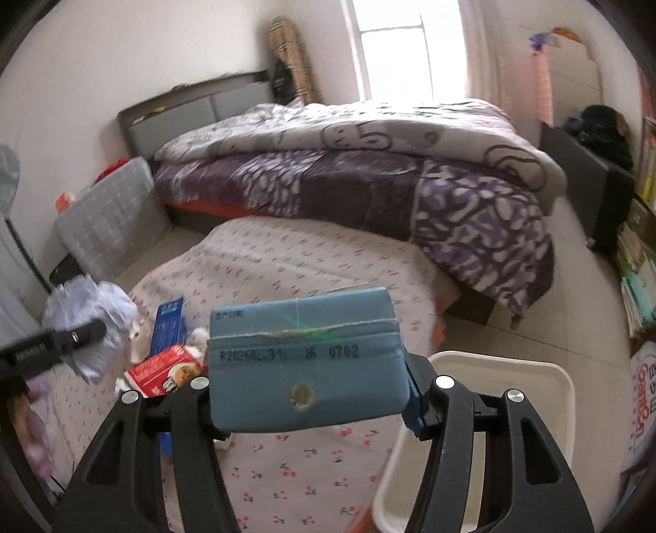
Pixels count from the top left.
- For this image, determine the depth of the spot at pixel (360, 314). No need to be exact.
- Roughly 79 millimetres from the viewpoint.
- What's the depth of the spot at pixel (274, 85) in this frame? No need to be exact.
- About 1965 millimetres.
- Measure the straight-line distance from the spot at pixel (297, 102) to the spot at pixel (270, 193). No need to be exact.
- Somewhere around 2019 millimetres.
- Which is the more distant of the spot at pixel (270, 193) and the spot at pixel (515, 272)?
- The spot at pixel (270, 193).
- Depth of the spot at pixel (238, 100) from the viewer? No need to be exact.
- The camera is 1748 millimetres from the spot at pixel (238, 100).
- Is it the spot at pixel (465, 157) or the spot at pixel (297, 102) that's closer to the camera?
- The spot at pixel (465, 157) is nearer the lens.
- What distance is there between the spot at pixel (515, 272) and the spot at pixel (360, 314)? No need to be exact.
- They're about 419 millimetres apart.
